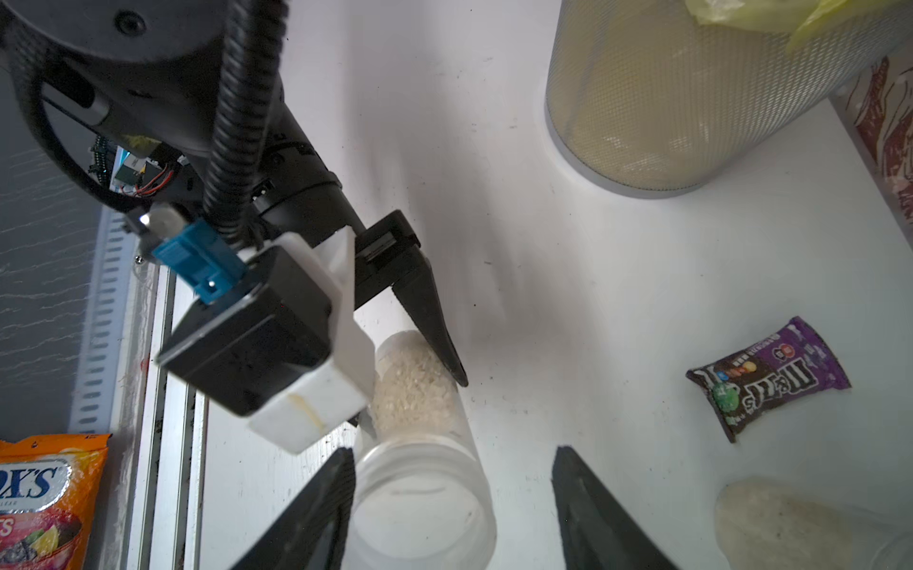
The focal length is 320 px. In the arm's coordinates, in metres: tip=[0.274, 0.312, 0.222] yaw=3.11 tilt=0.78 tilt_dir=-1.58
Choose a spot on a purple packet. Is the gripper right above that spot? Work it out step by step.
Purple packet: pixel (787, 366)
Going straight down, the gripper lands at: (456, 452)
Offset right in the picture: about 0.282 m
Offset up in the picture: about 0.041 m
Picture right, in the arm's axes = (cos(yaw), sin(yaw)) = (cos(3.11), sin(3.11)) = (-1.000, 0.032)
Picture up, in the arm's axes = (-sin(yaw), cos(yaw)) = (-0.032, -1.000)
Move = offset right * picture right + offset up * picture up = 0.282 * (-1.000, 0.032) + 0.041 * (-0.032, -1.000) = (-0.283, -0.032) m
Goal = tip + move = (0.274, 0.312) + (-0.283, -0.032) = (-0.009, 0.280) m
Length of the move = sqrt((-0.283)^2 + (-0.032)^2) = 0.285 m
Lined up (within 0.02 m)? 0.285 >= 0.02, so no
